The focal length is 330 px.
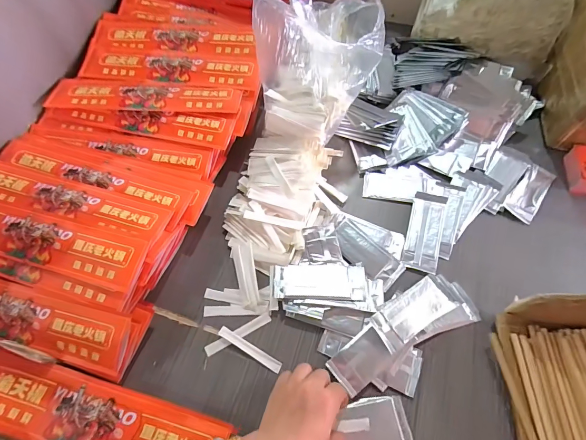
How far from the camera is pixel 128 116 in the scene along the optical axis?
558 mm

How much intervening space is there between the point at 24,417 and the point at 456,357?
525mm

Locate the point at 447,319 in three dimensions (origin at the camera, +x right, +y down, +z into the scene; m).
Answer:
(0.204, 0.132, 0.436)

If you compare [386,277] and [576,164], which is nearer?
[386,277]

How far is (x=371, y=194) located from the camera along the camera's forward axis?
532mm

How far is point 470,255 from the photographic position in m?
0.485

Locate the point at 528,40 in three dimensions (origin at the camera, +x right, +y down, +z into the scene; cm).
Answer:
(44.9, -34.2, 62.5)

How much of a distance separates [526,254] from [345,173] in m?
0.296

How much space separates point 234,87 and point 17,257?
408 millimetres

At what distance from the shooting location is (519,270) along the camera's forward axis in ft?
1.557

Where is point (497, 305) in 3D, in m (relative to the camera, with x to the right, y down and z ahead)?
(0.276, 0.116, 0.445)

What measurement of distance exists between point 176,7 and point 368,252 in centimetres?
59.9

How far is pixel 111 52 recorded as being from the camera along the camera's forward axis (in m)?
0.606

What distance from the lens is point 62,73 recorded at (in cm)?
63.5

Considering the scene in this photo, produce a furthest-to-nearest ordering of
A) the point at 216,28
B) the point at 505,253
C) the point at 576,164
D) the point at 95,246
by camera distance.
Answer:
the point at 216,28 → the point at 576,164 → the point at 505,253 → the point at 95,246

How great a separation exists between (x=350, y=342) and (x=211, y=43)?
55.2cm

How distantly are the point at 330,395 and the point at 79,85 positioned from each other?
0.631 metres

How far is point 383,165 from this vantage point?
56.0 centimetres

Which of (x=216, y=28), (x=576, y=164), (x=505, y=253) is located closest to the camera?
(x=505, y=253)

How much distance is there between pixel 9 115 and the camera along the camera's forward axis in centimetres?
58.2

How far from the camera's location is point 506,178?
0.535 m

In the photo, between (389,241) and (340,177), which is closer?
(389,241)
